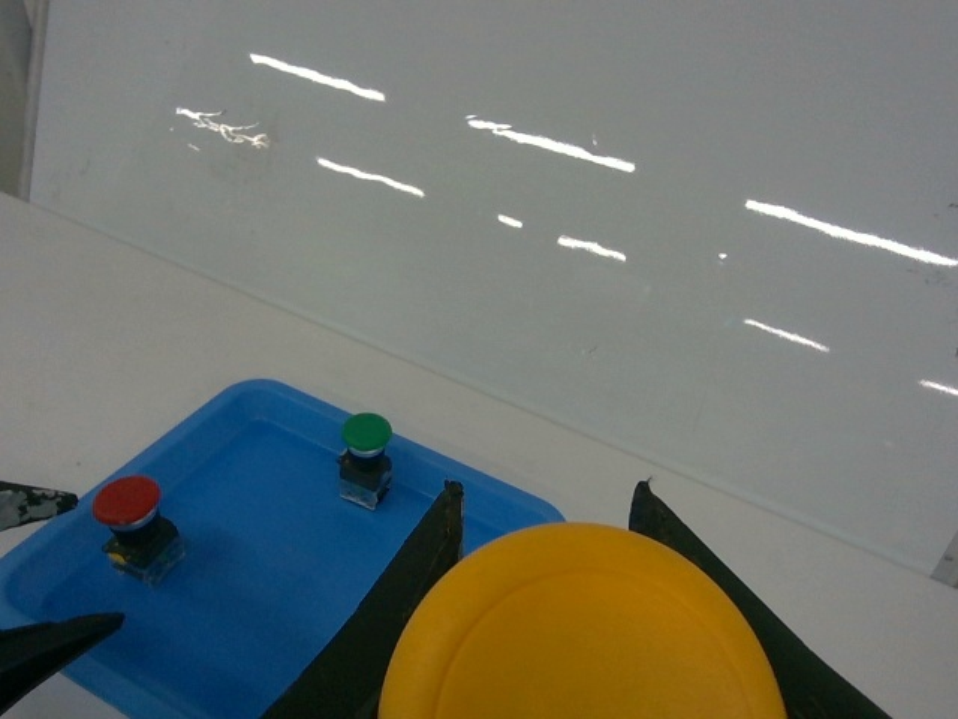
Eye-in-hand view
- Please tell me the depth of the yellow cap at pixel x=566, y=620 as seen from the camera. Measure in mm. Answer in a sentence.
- Measured from the camera, the yellow cap at pixel x=566, y=620 is 63mm away.
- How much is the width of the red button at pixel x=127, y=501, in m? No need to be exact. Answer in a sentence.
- From the image, the width of the red button at pixel x=127, y=501 is estimated at 0.04m.
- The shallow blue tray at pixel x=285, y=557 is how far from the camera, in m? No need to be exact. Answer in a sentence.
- From the lens, the shallow blue tray at pixel x=285, y=557 is about 0.44m away.
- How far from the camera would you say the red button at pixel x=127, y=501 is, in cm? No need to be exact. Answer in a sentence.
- In this image, the depth of the red button at pixel x=127, y=501 is roughly 37cm.
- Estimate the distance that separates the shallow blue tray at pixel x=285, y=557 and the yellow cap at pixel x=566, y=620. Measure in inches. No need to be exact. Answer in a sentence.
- As the crow flies, the shallow blue tray at pixel x=285, y=557 to the yellow cap at pixel x=566, y=620 is 17in.
